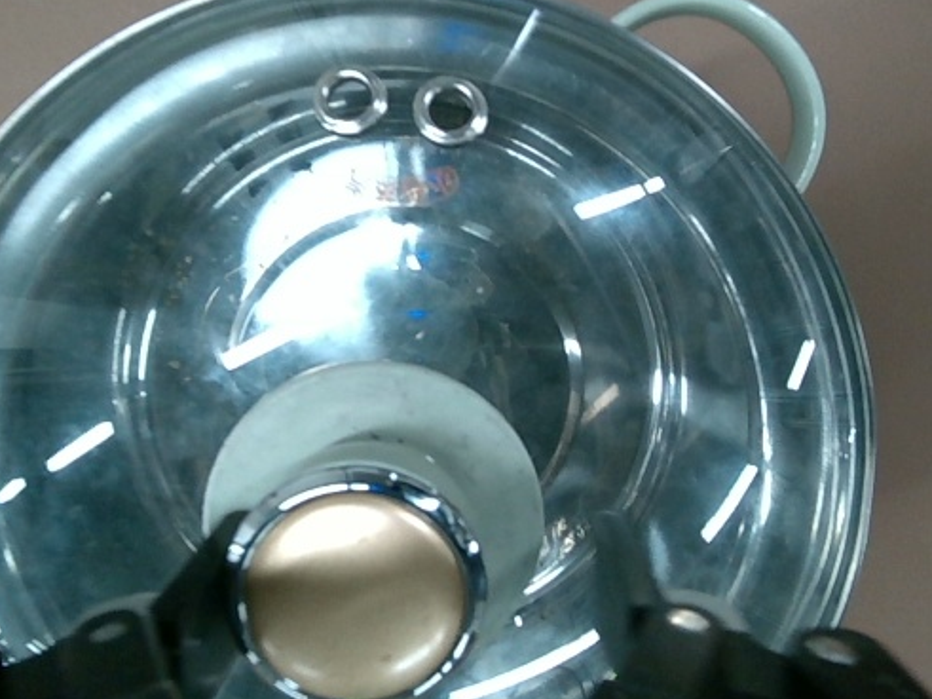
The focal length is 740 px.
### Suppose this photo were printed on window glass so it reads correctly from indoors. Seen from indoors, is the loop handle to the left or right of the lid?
Right.

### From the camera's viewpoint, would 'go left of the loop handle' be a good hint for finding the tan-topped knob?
Yes.

